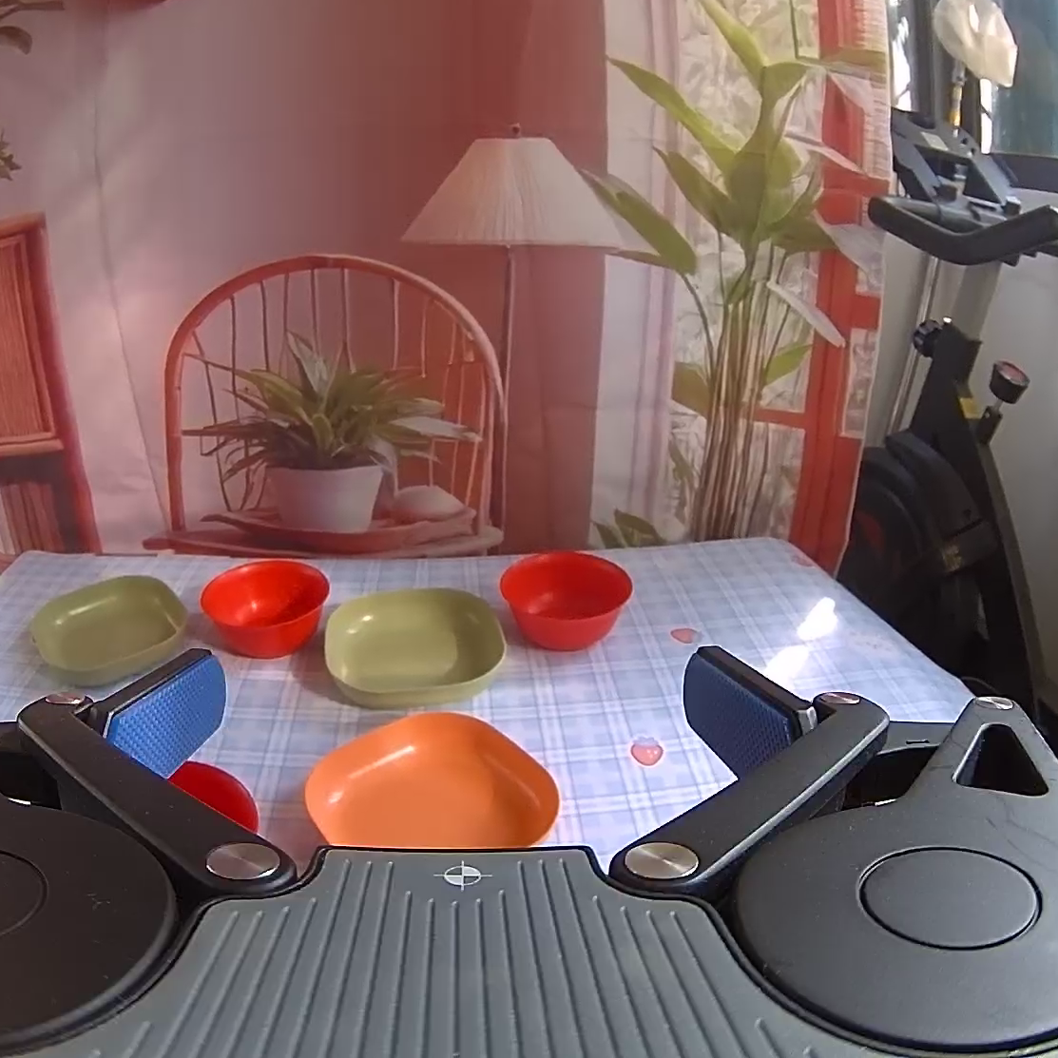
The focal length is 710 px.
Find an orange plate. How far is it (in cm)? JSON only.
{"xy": [436, 777], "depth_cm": 48.0}
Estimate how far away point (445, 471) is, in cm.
88.7
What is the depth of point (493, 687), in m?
0.579
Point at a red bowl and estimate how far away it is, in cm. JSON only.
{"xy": [594, 592], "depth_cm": 65.6}
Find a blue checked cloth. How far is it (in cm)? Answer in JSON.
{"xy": [600, 712], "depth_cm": 54.4}
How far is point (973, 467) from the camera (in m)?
0.764
